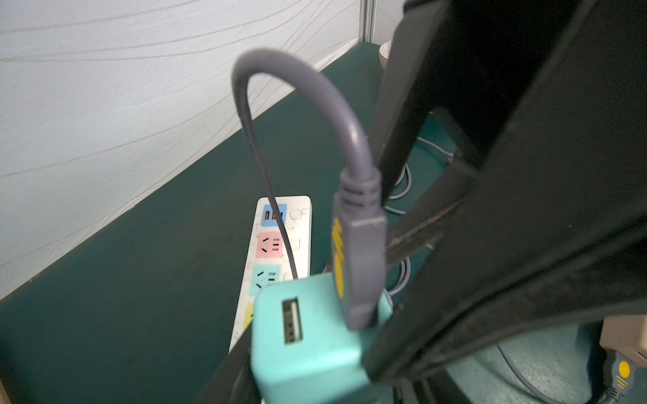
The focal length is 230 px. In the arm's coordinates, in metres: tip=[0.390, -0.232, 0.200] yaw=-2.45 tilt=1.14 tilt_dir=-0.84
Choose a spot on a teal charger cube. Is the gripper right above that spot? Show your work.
Teal charger cube: at (315, 349)
Going straight down, the gripper lands at: (320, 323)
Error right in the picture: about 0.002 m
Error up in the picture: about -0.013 m
Picture right, in the arm's axes = (cos(yaw), sin(yaw)) = (cos(-2.45), sin(-2.45)) = (-0.770, -0.638)
Picture up, in the arm's axes = (-sin(yaw), cos(yaw)) = (0.638, -0.770)
Move = error right * picture right + error up * picture up = 0.002 * (-0.770, -0.638) + (-0.013) * (0.638, -0.770) = (-0.010, 0.009) m
Target = tip + move = (0.390, -0.232) + (-0.010, 0.009) = (0.380, -0.223) m
Distance to move = sqrt((-0.010)^2 + 0.009^2) = 0.013 m
Lined up (within 0.02 m)? 0.013 < 0.02, so yes
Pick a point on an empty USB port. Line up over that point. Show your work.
Empty USB port: at (293, 320)
Going straight down, the gripper lands at: (320, 323)
Error right in the picture: about -0.005 m
Error up in the picture: about -0.006 m
Picture right, in the arm's axes = (cos(yaw), sin(yaw)) = (cos(-2.45), sin(-2.45)) = (-0.770, -0.638)
Picture up, in the arm's axes = (-sin(yaw), cos(yaw)) = (0.638, -0.770)
Move = error right * picture right + error up * picture up = -0.005 * (-0.770, -0.638) + (-0.006) * (0.638, -0.770) = (0.000, 0.008) m
Target = tip + move = (0.390, -0.232) + (0.000, 0.008) = (0.390, -0.224) m
Distance to move = sqrt(0.000^2 + 0.008^2) = 0.008 m
Lined up before the move (within 0.02 m)? 0.008 < 0.02, so yes
